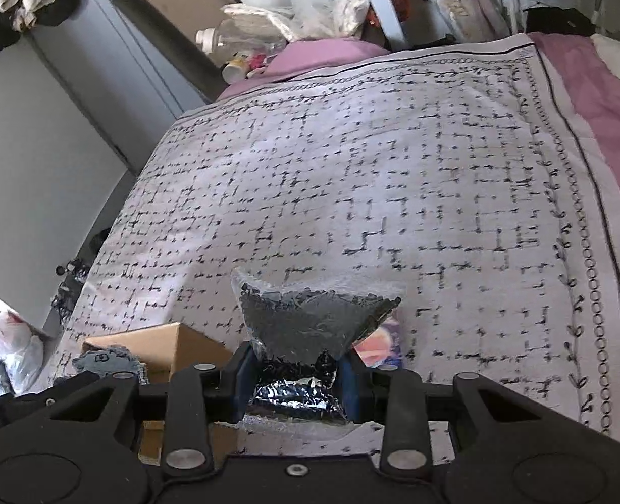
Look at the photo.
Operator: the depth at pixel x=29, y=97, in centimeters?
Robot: 117.7 centimeters
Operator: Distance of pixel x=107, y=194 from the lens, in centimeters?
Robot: 161.7 centimeters
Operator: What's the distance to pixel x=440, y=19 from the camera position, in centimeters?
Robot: 86.7 centimeters
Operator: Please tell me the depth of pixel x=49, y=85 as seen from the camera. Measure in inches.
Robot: 49.7 inches
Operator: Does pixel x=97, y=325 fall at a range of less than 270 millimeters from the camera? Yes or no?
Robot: No
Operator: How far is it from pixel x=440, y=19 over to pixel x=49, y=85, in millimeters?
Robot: 1570 millimeters
